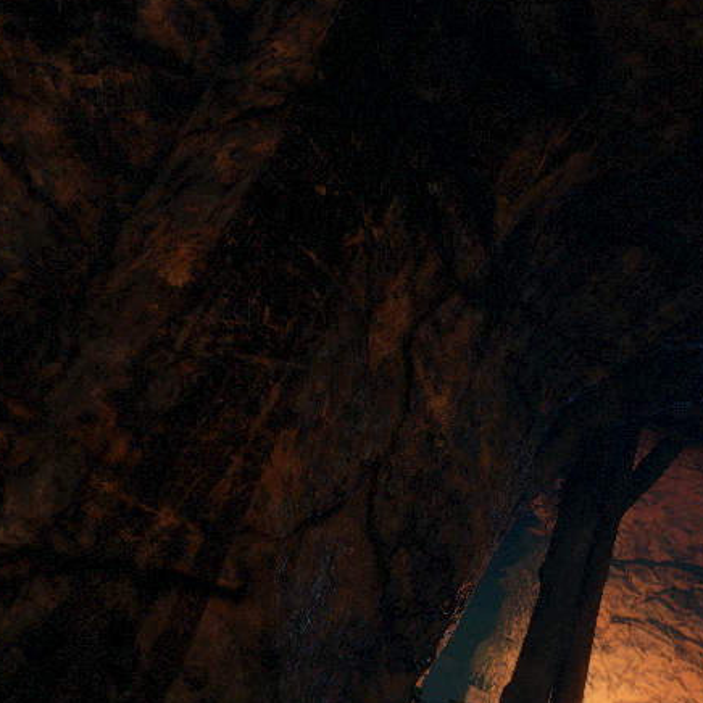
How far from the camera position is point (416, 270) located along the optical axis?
3275 mm

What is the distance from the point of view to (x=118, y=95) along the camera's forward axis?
310cm

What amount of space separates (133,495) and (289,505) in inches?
31.2

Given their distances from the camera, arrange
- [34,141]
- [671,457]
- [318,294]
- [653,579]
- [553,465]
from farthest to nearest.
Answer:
[653,579], [671,457], [553,465], [34,141], [318,294]

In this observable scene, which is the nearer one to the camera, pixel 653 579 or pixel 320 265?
pixel 320 265

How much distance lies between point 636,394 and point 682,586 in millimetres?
5334

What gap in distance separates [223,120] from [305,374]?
150 centimetres

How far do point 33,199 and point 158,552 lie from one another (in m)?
2.15

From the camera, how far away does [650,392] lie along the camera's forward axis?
5333 mm

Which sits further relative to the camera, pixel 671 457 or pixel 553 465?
pixel 671 457

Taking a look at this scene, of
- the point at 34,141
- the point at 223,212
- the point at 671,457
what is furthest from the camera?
the point at 671,457

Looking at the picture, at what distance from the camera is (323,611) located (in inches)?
122

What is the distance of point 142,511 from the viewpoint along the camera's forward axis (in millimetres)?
2002

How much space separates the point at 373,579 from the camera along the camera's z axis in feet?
11.9

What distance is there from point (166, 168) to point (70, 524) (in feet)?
6.24

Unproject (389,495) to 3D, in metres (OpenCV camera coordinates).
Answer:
(0.25, 1.01, 3.56)

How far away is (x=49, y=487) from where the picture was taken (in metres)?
1.86

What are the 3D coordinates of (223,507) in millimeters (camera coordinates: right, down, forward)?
(-547, 662, 2108)

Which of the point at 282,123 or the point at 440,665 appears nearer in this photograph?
the point at 282,123

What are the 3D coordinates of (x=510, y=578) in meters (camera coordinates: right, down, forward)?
(2.79, 4.03, 9.11)

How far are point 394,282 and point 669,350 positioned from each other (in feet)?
11.2

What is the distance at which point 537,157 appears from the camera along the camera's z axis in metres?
3.63

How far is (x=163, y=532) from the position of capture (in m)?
1.99
